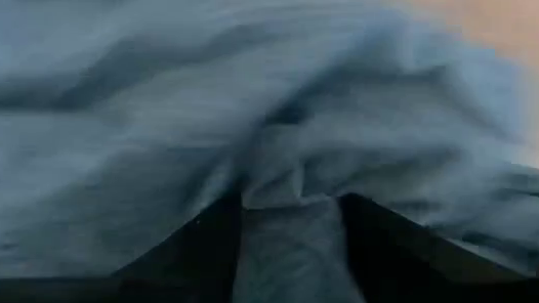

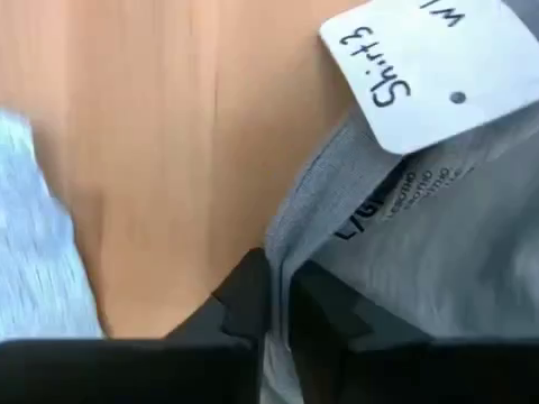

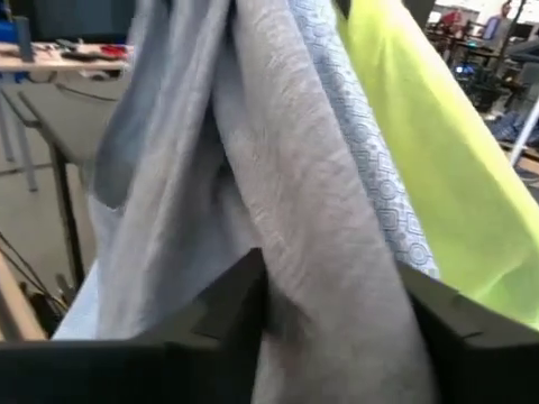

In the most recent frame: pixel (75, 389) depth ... 4cm
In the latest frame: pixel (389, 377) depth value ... 7cm
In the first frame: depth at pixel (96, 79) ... 10cm
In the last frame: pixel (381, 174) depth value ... 10cm
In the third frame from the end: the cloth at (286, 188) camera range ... 10cm
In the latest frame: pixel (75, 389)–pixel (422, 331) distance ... 6cm
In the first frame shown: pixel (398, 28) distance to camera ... 10cm
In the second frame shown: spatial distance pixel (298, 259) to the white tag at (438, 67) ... 6cm
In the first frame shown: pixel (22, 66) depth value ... 10cm
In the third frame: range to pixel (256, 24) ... 10cm
